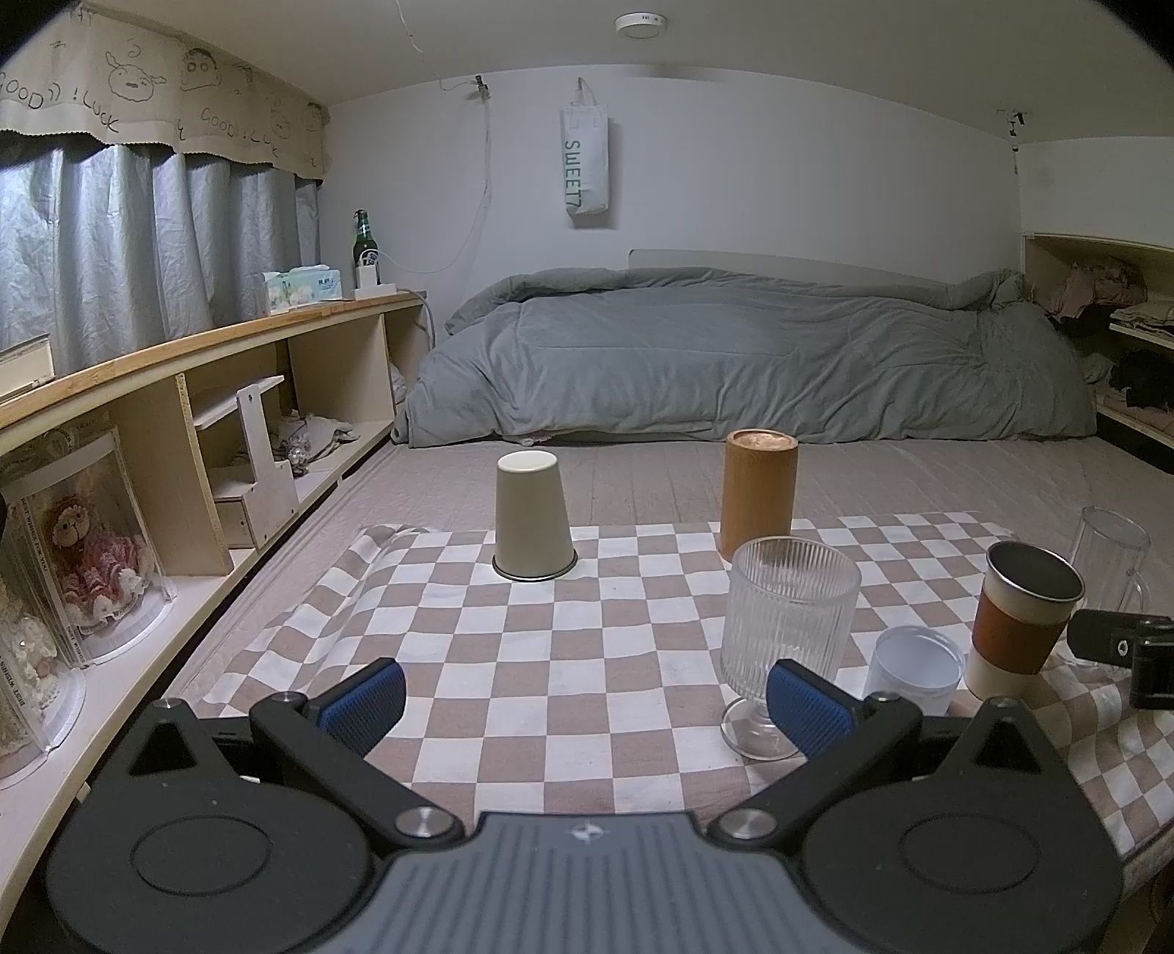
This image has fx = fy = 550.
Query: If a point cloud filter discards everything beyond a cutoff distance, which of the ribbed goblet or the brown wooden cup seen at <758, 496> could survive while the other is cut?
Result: the ribbed goblet
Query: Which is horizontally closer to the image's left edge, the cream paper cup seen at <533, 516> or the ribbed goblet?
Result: the cream paper cup
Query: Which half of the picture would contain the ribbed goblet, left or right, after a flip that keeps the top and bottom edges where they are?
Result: left
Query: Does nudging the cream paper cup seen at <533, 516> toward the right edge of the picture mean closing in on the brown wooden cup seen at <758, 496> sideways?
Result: yes
